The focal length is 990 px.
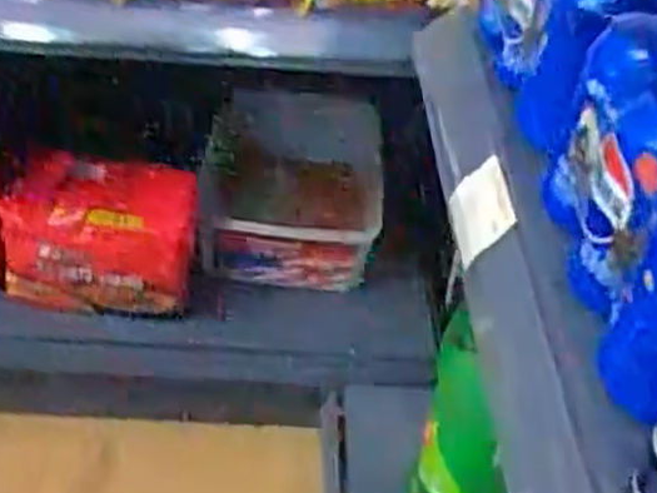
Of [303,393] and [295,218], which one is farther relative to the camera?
[303,393]

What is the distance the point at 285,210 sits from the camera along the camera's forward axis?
102.4 cm

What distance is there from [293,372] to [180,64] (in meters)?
0.394

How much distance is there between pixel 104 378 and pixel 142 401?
50 millimetres

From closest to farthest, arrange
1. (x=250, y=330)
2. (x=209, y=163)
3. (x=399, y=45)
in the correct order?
(x=399, y=45) < (x=209, y=163) < (x=250, y=330)

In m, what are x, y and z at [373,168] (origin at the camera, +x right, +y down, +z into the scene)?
(0.045, -0.078, 0.974)

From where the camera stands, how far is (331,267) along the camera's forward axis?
1074 mm

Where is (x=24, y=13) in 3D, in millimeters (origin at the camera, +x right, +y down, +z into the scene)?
(-280, -215, 901)

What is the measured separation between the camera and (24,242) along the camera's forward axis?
1029 mm

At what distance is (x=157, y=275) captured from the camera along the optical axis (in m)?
1.054

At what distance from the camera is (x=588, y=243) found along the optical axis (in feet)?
1.573

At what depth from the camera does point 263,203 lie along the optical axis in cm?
102.0

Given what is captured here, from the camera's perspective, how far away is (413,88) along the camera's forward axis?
89.3 centimetres

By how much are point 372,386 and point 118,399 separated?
295 millimetres

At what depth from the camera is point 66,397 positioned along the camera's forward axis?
1160 mm

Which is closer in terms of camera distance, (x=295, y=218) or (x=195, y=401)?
(x=295, y=218)

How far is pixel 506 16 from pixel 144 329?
0.590 meters

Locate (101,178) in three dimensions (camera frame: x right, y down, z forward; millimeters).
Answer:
(-227, -69, 990)

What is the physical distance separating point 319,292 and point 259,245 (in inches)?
3.48

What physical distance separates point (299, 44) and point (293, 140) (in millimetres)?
114

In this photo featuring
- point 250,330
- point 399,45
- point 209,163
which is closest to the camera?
point 399,45

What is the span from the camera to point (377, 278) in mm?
1072
